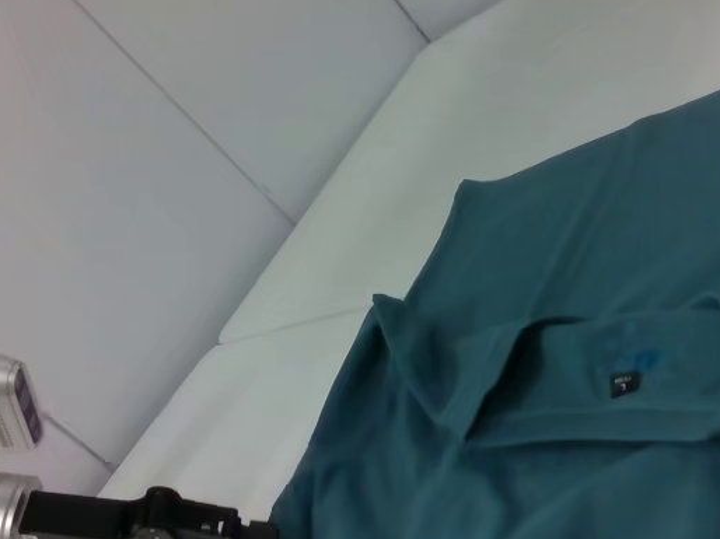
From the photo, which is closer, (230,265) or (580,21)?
(580,21)

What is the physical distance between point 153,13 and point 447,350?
2.150 ft

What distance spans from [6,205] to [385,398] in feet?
1.77

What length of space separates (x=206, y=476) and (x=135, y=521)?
0.24 meters

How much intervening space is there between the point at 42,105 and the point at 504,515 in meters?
0.73

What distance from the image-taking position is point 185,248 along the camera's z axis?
1.03m

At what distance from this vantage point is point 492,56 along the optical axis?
3.358ft

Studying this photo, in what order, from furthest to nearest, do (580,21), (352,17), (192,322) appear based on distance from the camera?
1. (352,17)
2. (192,322)
3. (580,21)

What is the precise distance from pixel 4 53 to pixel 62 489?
18.60 inches

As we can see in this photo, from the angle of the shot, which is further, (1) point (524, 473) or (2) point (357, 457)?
(2) point (357, 457)

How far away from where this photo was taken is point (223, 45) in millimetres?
1073

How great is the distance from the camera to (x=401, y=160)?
38.82 inches

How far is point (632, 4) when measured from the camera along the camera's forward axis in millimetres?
813

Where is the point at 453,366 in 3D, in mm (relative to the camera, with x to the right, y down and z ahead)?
(61, 64, 559)

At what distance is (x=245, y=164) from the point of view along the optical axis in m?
1.09

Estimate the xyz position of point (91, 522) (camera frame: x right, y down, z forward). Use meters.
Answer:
(-0.157, 0.149, 0.502)

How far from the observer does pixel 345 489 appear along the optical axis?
0.55 m

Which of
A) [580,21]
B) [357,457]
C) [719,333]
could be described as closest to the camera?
[719,333]

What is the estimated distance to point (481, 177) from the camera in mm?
775

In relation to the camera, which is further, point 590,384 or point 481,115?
point 481,115

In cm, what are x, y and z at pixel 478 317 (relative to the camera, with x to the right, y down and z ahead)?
(8.2, 3.3, 58.7)

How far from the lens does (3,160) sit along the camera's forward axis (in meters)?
0.92

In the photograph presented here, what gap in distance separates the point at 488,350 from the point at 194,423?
41.9cm
